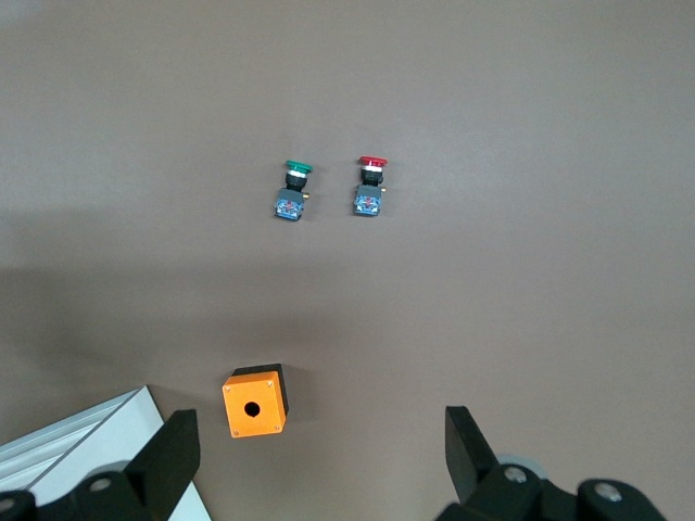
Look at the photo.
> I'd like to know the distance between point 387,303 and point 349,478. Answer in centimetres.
The distance is about 28.8 cm.
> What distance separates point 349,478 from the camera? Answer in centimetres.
The depth is 65.7 cm.
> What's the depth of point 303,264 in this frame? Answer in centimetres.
61.3 cm, roughly.
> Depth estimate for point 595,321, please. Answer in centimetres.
I'd say 61.5 cm.
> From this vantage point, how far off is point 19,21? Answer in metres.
Point 19,21 sits about 0.576 m away.
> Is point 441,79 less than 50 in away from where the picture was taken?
yep
